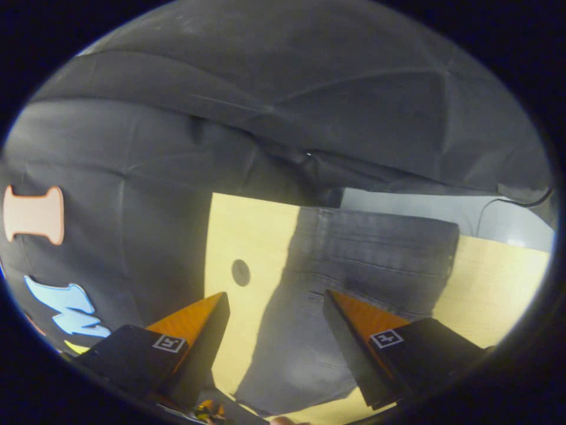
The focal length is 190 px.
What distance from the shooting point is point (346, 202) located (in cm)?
102.0

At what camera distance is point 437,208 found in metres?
0.686

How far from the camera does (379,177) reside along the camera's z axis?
0.677 m

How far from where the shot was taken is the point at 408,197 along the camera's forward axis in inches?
30.61

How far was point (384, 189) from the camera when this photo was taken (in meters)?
0.763

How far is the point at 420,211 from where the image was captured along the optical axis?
751 millimetres

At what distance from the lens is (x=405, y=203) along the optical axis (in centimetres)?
79.5

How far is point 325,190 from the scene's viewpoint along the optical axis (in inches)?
38.12

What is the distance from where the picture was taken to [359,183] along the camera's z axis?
0.784 meters
